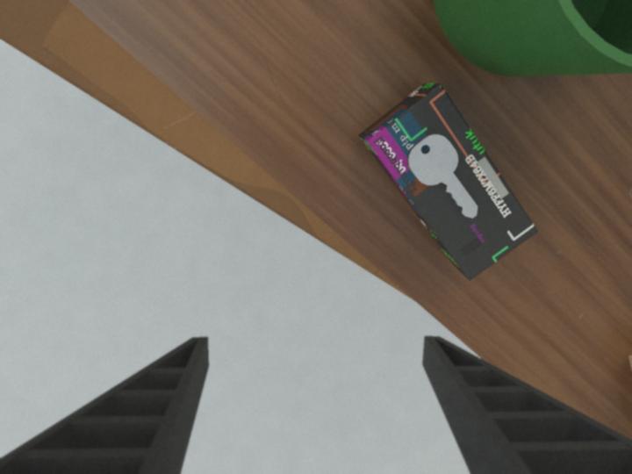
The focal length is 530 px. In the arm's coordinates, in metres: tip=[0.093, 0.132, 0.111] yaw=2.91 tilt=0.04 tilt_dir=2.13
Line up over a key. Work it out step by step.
Key: at (440, 169)
Spot straight below the gripper: (291, 197)
Error right in the picture: about 0.063 m
Error up in the picture: about 0.019 m
Picture right, in the arm's axes = (cos(yaw), sin(yaw)) = (cos(2.91), sin(2.91)) = (-0.973, 0.230)
Picture up, in the arm's axes = (-sin(yaw), cos(yaw)) = (-0.230, -0.973)
Move = error right * picture right + error up * picture up = 0.063 * (-0.973, 0.230) + 0.019 * (-0.230, -0.973) = (-0.066, -0.004) m
Goal = tip + move = (0.093, 0.132) + (-0.066, -0.004) = (0.027, 0.128) m
Distance to move = sqrt((-0.066)^2 + (-0.004)^2) = 0.066 m
Lined up before the move (within 0.02 m)? 0.066 >= 0.02, so no
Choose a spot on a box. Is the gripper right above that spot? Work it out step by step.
Box: at (471, 170)
Spot straight below the gripper: (291, 197)
Error right in the picture: about 0.078 m
Error up in the picture: about 0.018 m
Picture right, in the arm's axes = (cos(yaw), sin(yaw)) = (cos(2.91), sin(2.91)) = (-0.973, 0.230)
Picture up, in the arm's axes = (-sin(yaw), cos(yaw)) = (-0.230, -0.973)
Move = error right * picture right + error up * picture up = 0.078 * (-0.973, 0.230) + 0.018 * (-0.230, -0.973) = (-0.080, 0.000) m
Goal = tip + move = (0.093, 0.132) + (-0.080, 0.000) = (0.013, 0.132) m
Distance to move = sqrt((-0.080)^2 + 0.000^2) = 0.080 m
Lined up (within 0.02 m)? 0.080 >= 0.02, so no
